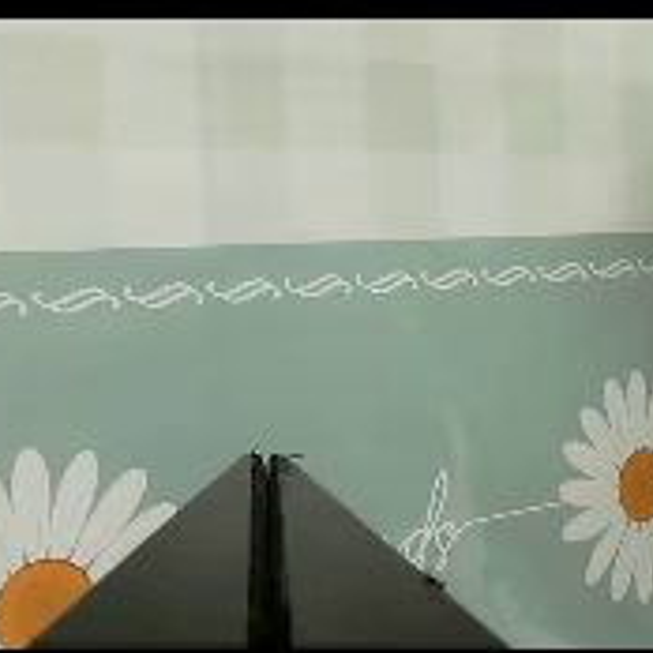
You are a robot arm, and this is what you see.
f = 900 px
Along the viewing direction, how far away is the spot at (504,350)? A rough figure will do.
roughly 43 centimetres

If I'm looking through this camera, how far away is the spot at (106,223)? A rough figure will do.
roughly 34 centimetres

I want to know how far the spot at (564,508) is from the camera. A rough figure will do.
roughly 45 centimetres

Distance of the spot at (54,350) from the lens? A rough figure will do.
roughly 33 centimetres

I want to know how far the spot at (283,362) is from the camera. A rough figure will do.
roughly 37 centimetres

